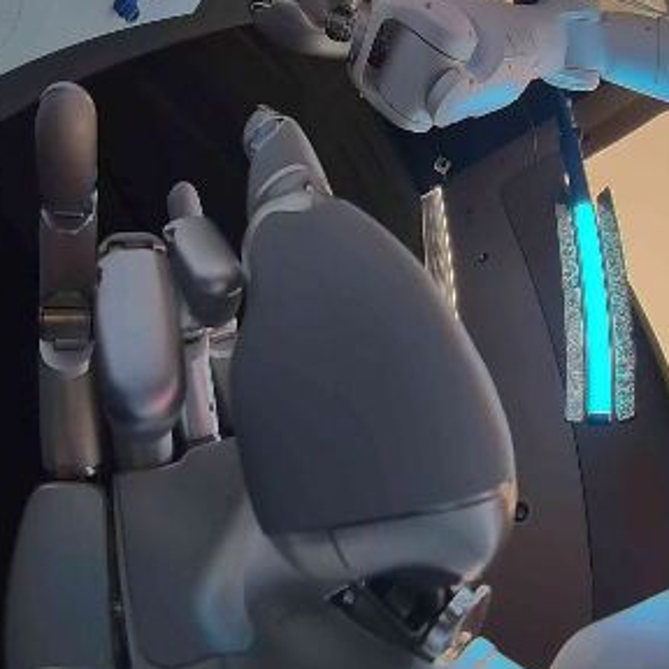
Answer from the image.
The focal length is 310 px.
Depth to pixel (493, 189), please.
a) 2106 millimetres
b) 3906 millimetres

a) 2106 millimetres

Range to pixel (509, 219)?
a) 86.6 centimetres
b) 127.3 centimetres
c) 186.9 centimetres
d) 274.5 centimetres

c) 186.9 centimetres

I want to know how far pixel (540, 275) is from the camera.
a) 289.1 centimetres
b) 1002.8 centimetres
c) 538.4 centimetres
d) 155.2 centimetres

d) 155.2 centimetres

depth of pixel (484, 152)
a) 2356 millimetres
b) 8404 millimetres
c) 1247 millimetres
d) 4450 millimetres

a) 2356 millimetres

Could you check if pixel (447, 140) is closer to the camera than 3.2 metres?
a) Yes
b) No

a) Yes

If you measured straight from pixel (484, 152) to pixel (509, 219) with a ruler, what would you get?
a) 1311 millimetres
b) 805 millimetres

b) 805 millimetres

